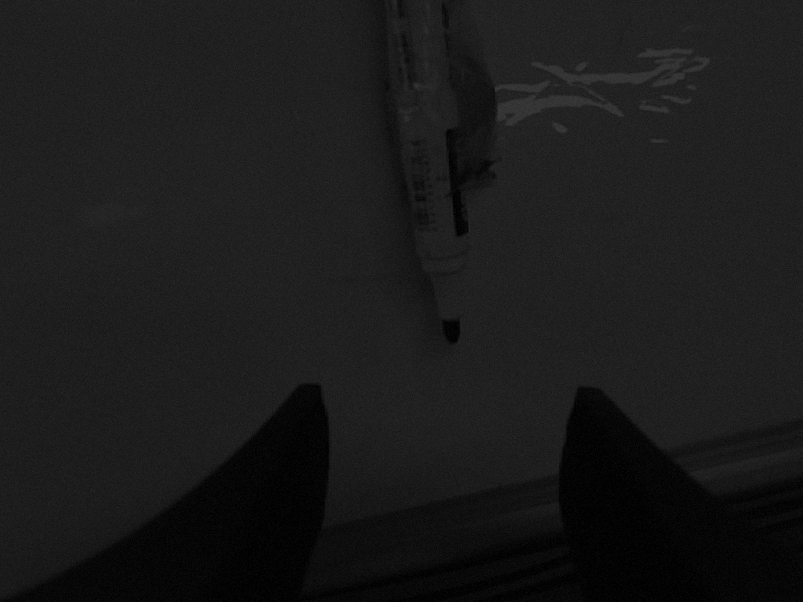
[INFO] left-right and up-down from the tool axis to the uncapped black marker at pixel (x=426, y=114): left 0.1 inches / up 1.6 inches
